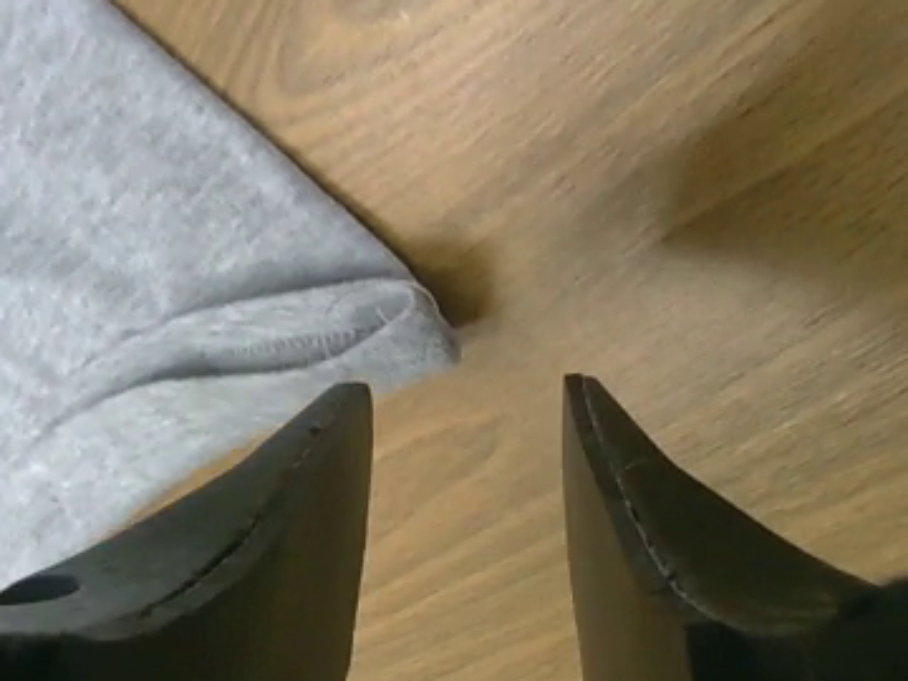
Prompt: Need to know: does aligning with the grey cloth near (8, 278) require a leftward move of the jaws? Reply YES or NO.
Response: YES

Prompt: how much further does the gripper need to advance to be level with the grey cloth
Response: 71 millimeters along the approach axis.

